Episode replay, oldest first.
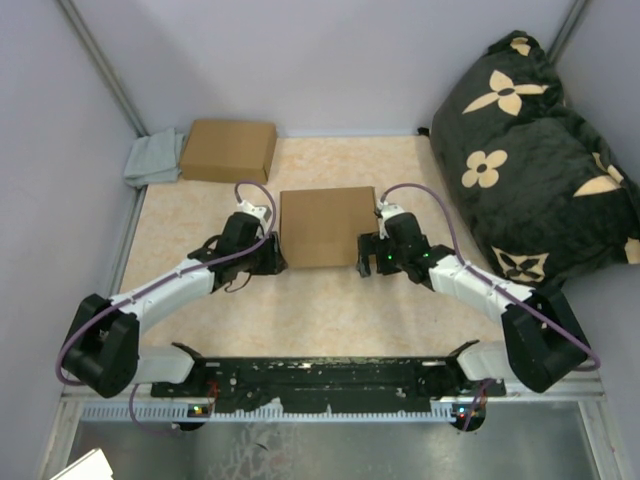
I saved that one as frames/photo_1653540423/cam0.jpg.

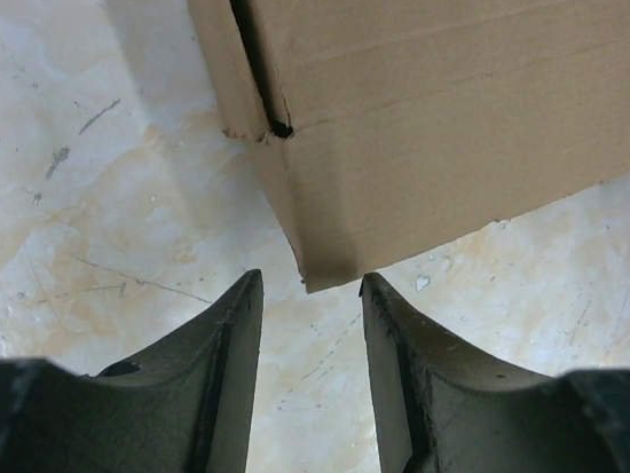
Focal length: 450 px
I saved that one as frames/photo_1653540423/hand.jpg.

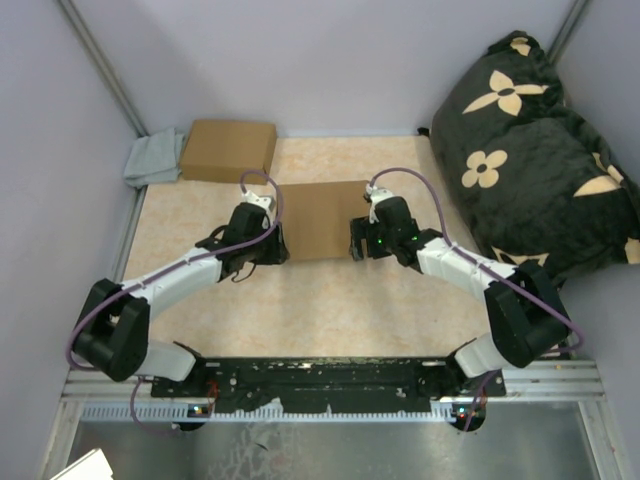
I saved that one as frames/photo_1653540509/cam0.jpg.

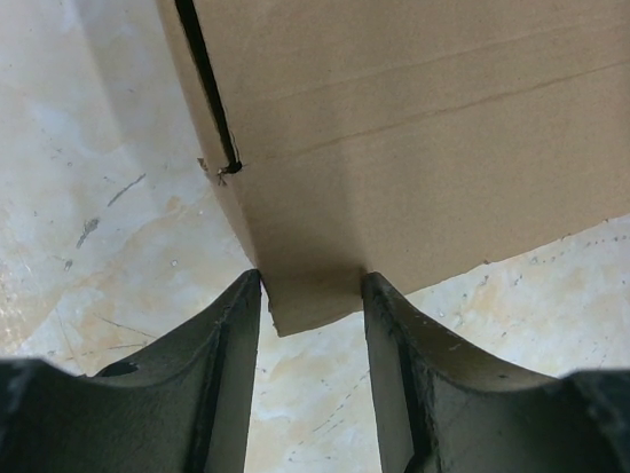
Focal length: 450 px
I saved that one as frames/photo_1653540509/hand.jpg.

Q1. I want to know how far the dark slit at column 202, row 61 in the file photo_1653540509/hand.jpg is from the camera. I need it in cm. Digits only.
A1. 12.6

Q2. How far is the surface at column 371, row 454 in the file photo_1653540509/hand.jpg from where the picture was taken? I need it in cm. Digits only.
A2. 24.5

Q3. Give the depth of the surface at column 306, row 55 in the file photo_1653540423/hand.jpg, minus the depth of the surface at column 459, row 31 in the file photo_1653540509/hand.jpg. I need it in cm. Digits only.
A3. -2.1

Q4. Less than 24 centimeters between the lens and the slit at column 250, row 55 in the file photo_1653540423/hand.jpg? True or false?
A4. True

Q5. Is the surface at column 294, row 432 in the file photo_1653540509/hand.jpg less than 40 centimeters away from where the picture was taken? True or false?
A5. True

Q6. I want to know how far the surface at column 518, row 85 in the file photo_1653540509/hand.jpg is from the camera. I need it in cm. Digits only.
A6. 15.0

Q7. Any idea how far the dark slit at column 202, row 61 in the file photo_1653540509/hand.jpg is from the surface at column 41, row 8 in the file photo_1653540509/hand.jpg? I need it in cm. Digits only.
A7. 8.4

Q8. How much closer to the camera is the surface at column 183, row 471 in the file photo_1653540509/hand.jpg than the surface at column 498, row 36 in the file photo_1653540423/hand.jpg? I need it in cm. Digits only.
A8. 7.1

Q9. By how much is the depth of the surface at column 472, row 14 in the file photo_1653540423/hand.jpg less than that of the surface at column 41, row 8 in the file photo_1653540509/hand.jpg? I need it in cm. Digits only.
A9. 2.8

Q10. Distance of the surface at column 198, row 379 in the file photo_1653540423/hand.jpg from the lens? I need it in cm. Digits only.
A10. 7.0

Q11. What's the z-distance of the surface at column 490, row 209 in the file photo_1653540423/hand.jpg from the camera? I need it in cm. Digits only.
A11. 16.1

